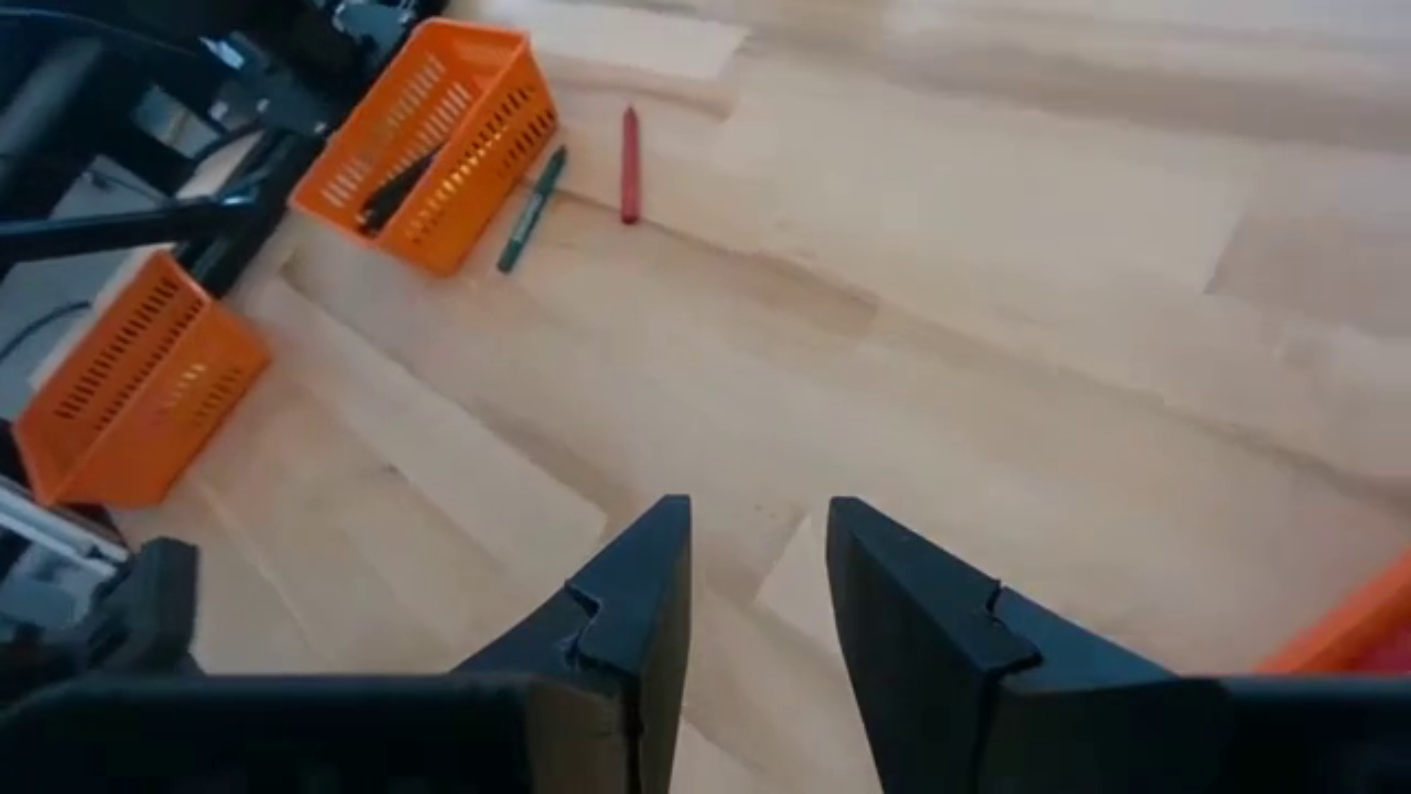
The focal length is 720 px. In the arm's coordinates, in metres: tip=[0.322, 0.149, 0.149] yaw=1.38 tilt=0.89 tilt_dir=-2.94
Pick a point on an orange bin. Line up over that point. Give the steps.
Orange bin: at (492, 95)
Going straight down, the gripper lands at: (940, 644)
Offset right in the picture ≈ -0.193 m
Offset up in the picture ≈ 0.296 m
Picture right, in the arm's axes = (cos(yaw), sin(yaw)) = (cos(1.38), sin(1.38)) = (0.190, 0.982)
Picture up, in the arm's axes = (-sin(yaw), cos(yaw)) = (-0.982, 0.190)
Move = offset right × picture right + offset up × picture up = -0.193 × (0.190, 0.982) + 0.296 × (-0.982, 0.190) = (-0.327, -0.133) m
Target = tip + move = (0.322, 0.149) + (-0.327, -0.133) = (-0.005, 0.016) m
Length of the move = √((-0.327)² + (-0.133)²) = 0.353 m
Already lined up (within 0.02 m)? 0.353 ≥ 0.02, so no
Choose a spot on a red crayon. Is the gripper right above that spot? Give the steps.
Red crayon: at (629, 117)
Going straight down, the gripper lands at: (940, 644)
Offset right in the picture ≈ -0.135 m
Offset up in the picture ≈ 0.303 m
Picture right, in the arm's axes = (cos(yaw), sin(yaw)) = (cos(1.38), sin(1.38)) = (0.190, 0.982)
Picture up, in the arm's axes = (-sin(yaw), cos(yaw)) = (-0.982, 0.190)
Move = offset right × picture right + offset up × picture up = -0.135 × (0.190, 0.982) + 0.303 × (-0.982, 0.190) = (-0.323, -0.075) m
Target = tip + move = (0.322, 0.149) + (-0.323, -0.075) = (-0.001, 0.074) m
Length of the move = √((-0.323)² + (-0.075)²) = 0.332 m
Lined up (within 0.02 m)? 0.332 ≥ 0.02, so no
